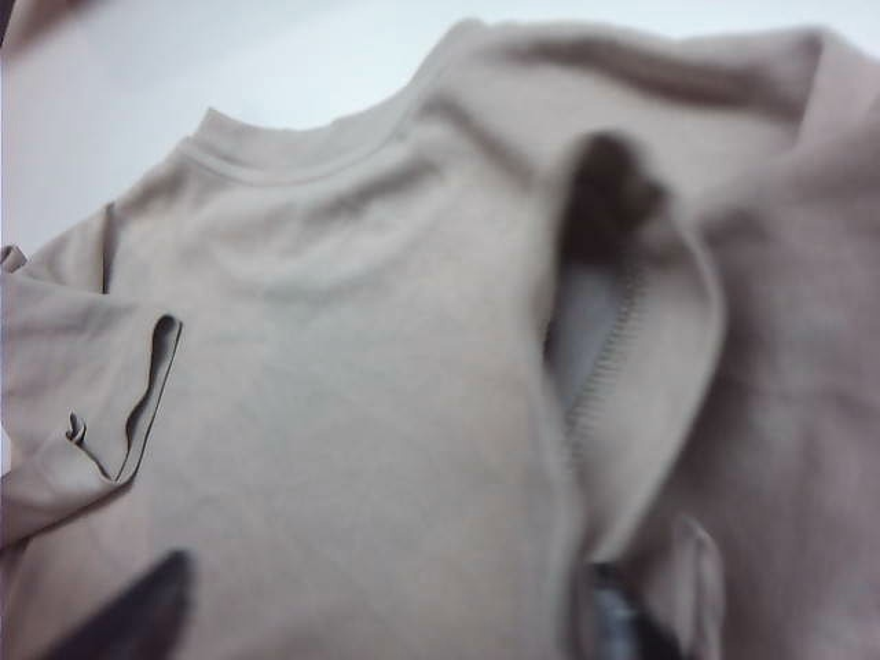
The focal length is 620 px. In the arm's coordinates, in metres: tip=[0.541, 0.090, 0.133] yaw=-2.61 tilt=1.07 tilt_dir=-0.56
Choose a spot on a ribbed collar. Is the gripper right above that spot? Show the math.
Ribbed collar: at (296, 150)
Spot straight below the gripper: (632, 568)
Gap right in the picture ≈ -0.145 m
Gap up in the picture ≈ 0.177 m
Picture right, in the arm's axes = (cos(yaw), sin(yaw)) = (cos(-2.61), sin(-2.61)) = (-0.862, -0.507)
Picture up, in the arm's axes = (-sin(yaw), cos(yaw)) = (0.507, -0.862)
Move = gap right × picture right + gap up × picture up = -0.145 × (-0.862, -0.507) + 0.177 × (0.507, -0.862) = (0.215, -0.079) m
Target = tip + move = (0.541, 0.090) + (0.215, -0.079) = (0.756, 0.011) m
Length of the move = √(0.215² + (-0.079)²) = 0.229 m
Lined up (within 0.02 m)? 0.229 ≥ 0.02, so no
